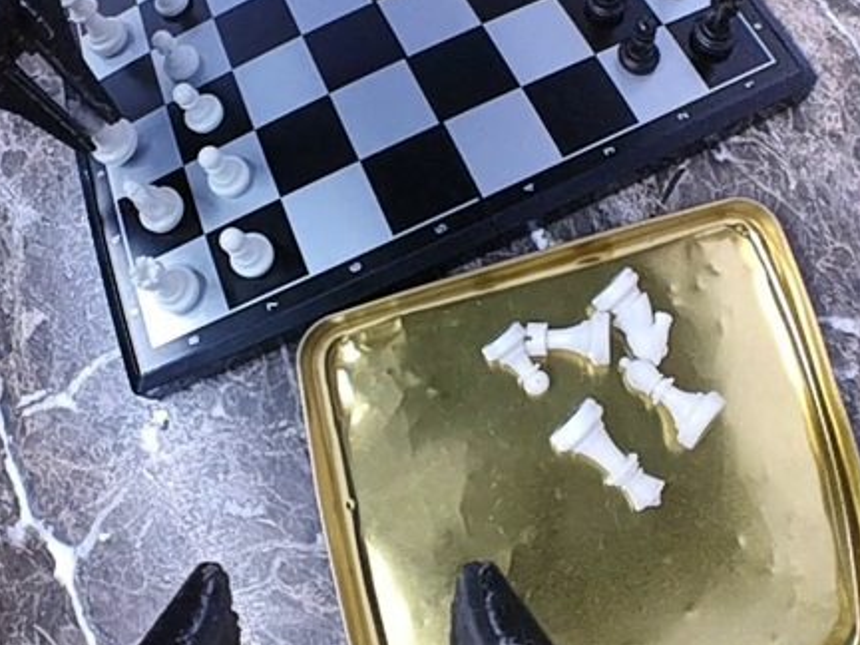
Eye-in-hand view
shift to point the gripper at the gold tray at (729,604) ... 12.7 centimeters right, then 9.5 centimeters down
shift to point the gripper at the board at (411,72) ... 2.5 centimeters right, then 3.9 centimeters up
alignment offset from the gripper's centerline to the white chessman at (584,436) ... 7.6 centimeters right, then 5.5 centimeters down
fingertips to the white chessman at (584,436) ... 13.4 centimeters
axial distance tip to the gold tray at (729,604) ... 5.0 centimeters
